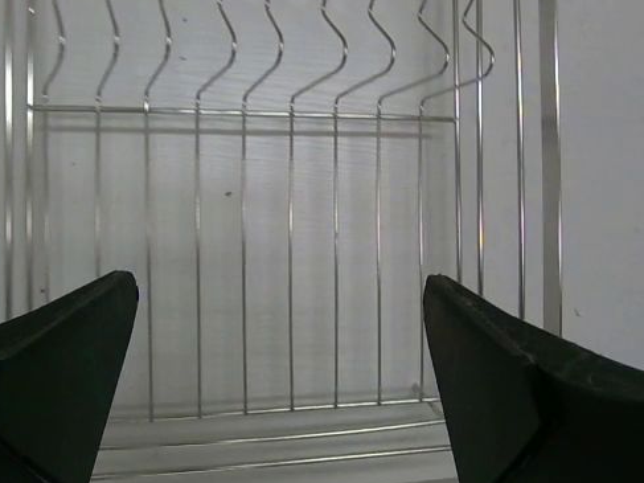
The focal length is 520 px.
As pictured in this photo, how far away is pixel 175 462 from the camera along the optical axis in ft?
1.146

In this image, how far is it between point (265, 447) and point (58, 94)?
0.275 meters

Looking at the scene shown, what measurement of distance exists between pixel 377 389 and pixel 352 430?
0.034m

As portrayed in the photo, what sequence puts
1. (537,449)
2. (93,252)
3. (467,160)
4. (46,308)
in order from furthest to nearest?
(467,160) → (93,252) → (46,308) → (537,449)

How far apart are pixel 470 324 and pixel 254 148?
0.269 meters

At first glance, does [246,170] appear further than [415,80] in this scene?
No

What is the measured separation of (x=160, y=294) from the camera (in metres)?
0.344

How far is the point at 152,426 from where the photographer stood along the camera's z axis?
345mm

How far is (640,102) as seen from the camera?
422 millimetres

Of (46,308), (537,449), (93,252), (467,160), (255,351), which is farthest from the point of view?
(467,160)

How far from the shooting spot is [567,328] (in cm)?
41.1

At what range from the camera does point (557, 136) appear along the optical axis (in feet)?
1.332

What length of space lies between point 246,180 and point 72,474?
0.261 meters

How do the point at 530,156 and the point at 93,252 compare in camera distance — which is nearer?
the point at 93,252

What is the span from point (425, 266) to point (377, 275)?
0.121 ft

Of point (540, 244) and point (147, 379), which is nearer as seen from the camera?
point (147, 379)

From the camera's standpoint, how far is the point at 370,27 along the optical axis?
372 millimetres

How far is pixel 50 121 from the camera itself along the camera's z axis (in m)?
0.326

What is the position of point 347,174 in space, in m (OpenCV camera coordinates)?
(0.018, -0.048, 0.370)

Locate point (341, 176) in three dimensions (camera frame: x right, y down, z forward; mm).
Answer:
(14, -46, 369)

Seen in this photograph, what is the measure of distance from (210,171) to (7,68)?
0.145 m

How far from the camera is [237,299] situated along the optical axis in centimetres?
35.5

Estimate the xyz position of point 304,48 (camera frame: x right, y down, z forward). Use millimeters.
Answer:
(-12, -136, 361)
